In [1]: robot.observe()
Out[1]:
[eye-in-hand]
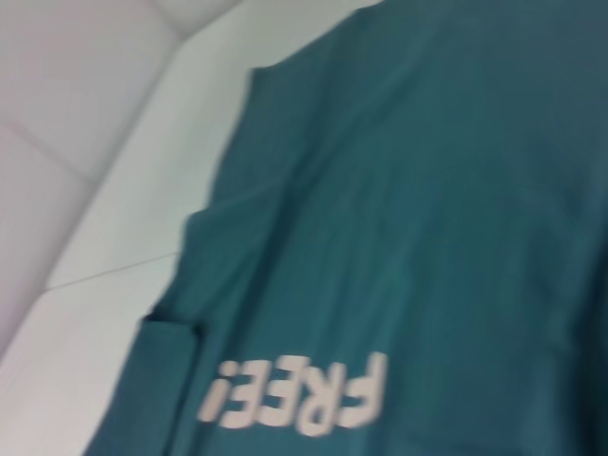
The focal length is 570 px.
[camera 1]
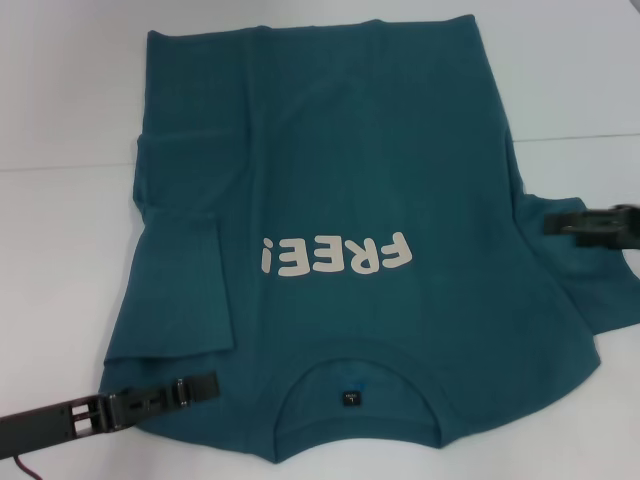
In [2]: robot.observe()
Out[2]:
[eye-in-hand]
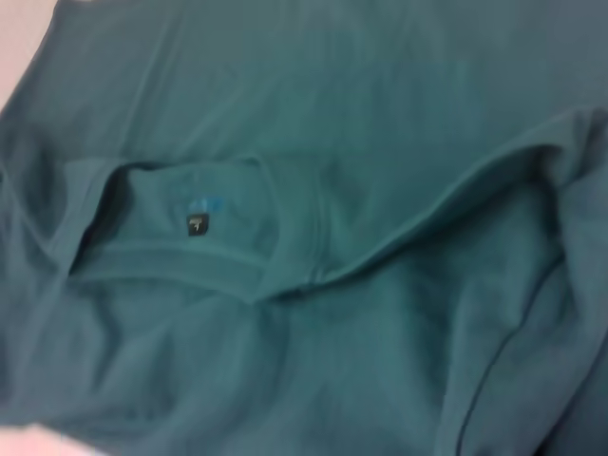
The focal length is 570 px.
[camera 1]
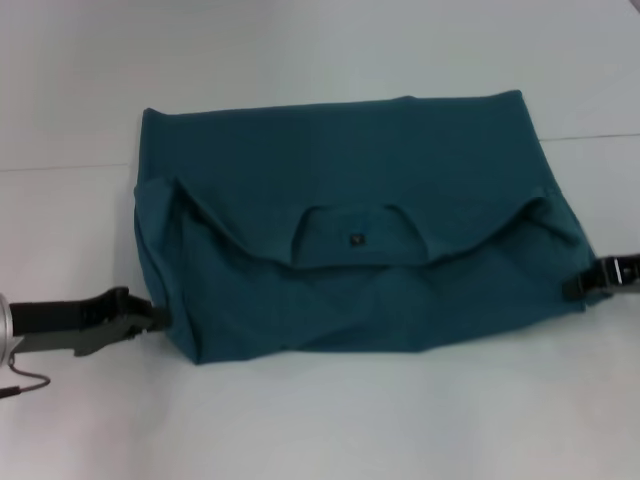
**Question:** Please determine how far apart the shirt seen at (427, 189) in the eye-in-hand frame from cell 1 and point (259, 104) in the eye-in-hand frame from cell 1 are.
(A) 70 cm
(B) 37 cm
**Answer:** B

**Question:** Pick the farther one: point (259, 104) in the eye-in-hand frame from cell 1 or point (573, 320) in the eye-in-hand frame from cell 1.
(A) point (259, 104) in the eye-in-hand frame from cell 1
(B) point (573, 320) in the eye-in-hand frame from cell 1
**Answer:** A

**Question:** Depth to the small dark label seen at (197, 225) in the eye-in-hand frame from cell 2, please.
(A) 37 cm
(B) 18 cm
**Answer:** A

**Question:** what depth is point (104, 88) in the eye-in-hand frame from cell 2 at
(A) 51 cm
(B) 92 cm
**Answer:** A

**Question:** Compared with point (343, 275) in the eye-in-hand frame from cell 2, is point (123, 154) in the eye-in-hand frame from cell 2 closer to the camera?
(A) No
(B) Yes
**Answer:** A

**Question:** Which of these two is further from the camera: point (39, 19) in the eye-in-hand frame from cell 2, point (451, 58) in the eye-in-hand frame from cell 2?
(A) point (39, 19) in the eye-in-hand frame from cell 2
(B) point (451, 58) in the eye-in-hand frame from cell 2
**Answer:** A

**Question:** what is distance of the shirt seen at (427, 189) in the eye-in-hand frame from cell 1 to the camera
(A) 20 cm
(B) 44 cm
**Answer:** B

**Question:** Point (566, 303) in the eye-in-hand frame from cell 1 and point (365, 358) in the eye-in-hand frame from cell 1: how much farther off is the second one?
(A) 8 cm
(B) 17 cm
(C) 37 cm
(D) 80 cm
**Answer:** A

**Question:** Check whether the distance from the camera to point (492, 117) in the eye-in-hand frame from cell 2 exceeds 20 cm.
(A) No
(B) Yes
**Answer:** B

